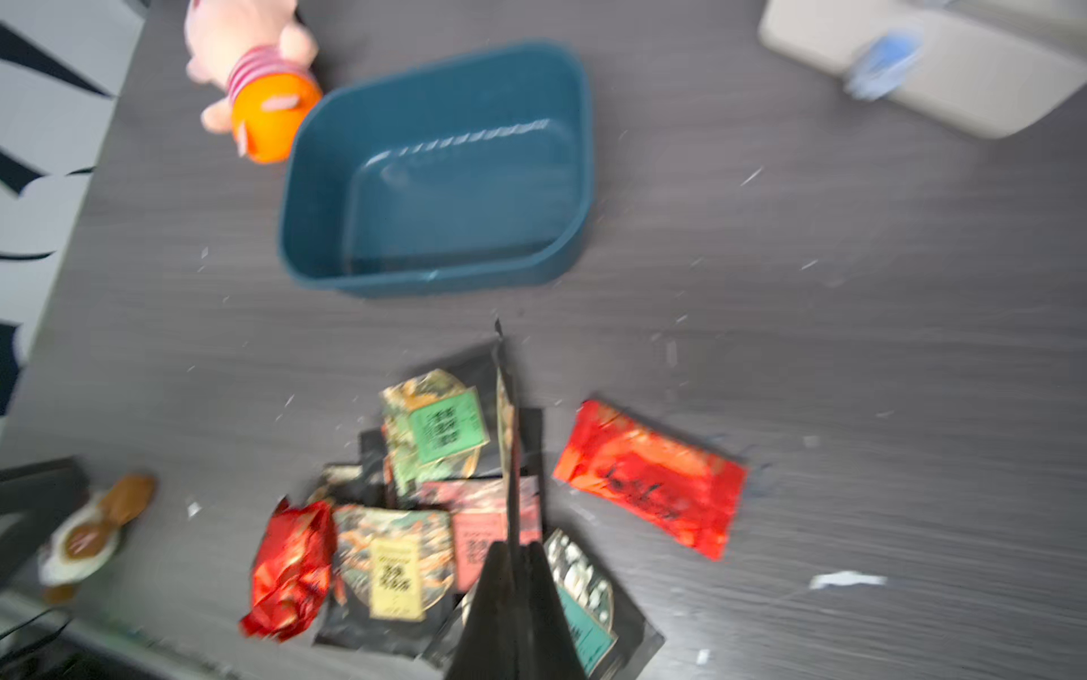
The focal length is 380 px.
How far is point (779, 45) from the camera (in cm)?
28.4
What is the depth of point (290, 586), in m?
0.257
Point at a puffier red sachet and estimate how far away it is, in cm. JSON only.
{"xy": [677, 485], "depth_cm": 23.7}
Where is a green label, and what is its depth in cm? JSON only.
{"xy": [447, 423], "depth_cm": 26.5}
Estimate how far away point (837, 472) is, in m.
0.226
